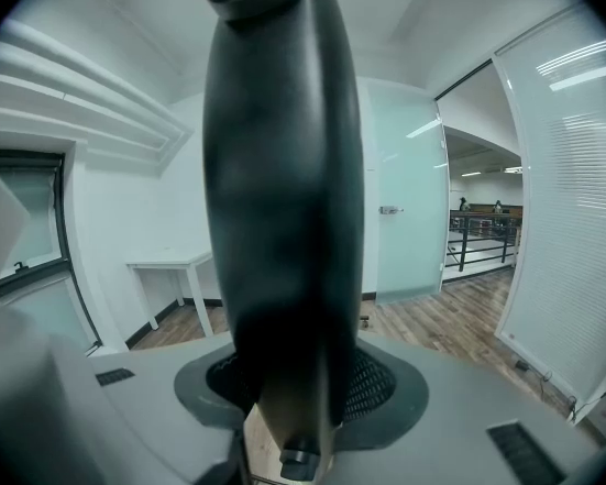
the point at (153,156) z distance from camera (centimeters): 137.4
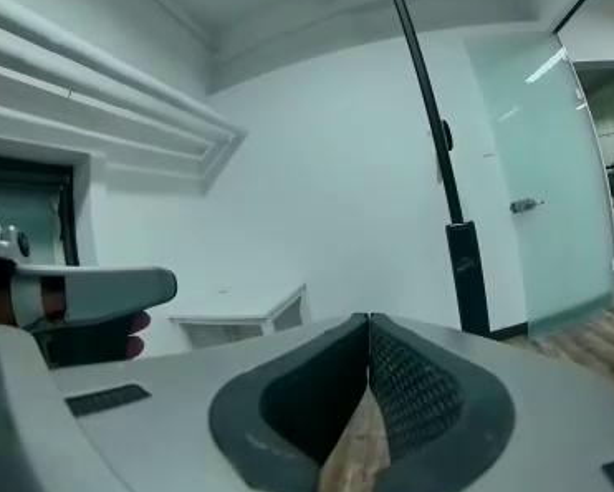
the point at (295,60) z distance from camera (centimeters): 179.3
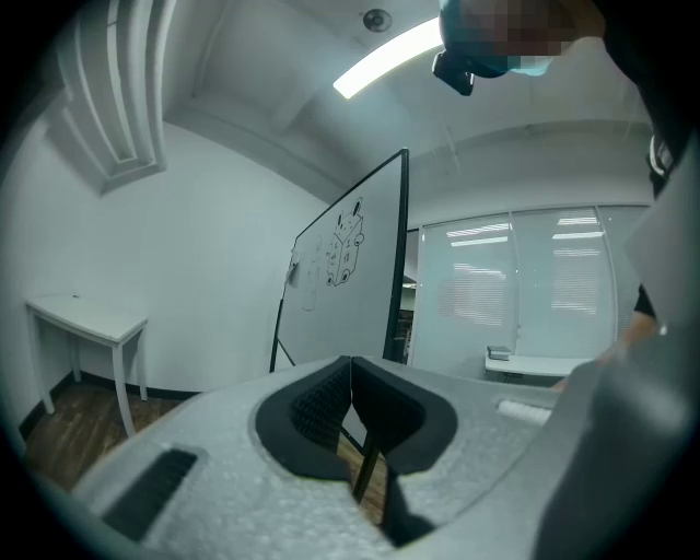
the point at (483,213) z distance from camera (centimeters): 154.7
